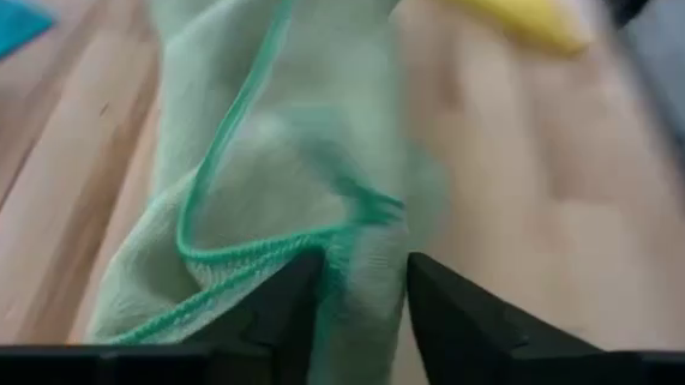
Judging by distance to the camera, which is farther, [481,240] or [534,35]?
[534,35]

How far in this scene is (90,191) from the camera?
179 millimetres

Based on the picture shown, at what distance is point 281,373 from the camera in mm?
62

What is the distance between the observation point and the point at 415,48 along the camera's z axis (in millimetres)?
278

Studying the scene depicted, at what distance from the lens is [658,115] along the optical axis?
0.963ft

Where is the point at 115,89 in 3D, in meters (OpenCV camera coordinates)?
(-0.124, -0.056, 0.210)

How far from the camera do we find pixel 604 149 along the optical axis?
0.263 m

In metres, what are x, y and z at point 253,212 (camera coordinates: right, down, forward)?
(-0.029, 0.007, 0.126)

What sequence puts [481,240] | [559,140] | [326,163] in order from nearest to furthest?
[326,163]
[481,240]
[559,140]

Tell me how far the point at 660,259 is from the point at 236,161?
242mm

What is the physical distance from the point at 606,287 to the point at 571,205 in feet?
0.162

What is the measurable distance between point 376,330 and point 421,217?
4.25 inches

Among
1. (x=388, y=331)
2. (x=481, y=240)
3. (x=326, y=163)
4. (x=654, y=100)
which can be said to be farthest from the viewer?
(x=654, y=100)

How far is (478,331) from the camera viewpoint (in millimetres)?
65

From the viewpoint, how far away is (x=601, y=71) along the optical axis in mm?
309

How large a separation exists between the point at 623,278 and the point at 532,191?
66mm

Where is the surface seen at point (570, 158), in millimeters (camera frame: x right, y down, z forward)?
(146, -21, 252)

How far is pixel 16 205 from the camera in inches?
6.60

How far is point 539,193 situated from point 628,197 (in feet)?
0.206

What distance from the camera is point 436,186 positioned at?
0.217 metres

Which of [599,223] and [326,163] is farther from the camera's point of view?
[599,223]

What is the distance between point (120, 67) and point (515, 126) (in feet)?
0.799

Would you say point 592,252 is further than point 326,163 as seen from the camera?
Yes
